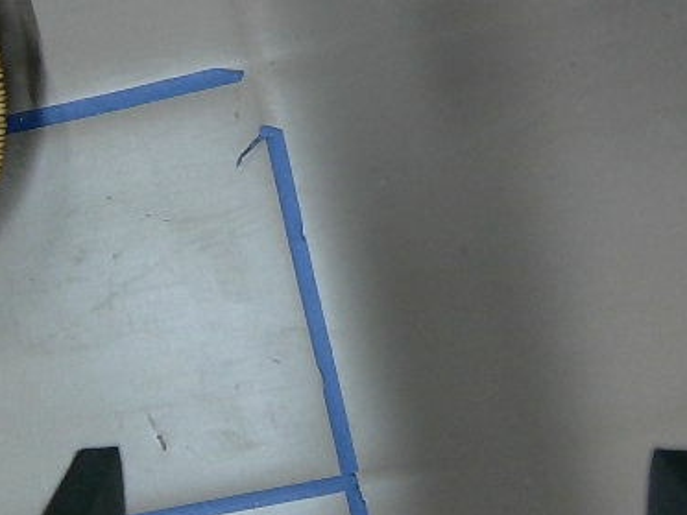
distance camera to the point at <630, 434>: 48.8 centimetres
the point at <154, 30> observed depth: 43.7 centimetres
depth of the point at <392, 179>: 45.6 centimetres
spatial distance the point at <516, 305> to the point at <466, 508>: 12.0 centimetres
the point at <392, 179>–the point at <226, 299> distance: 11.2 centimetres
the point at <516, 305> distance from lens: 47.2 centimetres
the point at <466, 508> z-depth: 49.7 centimetres
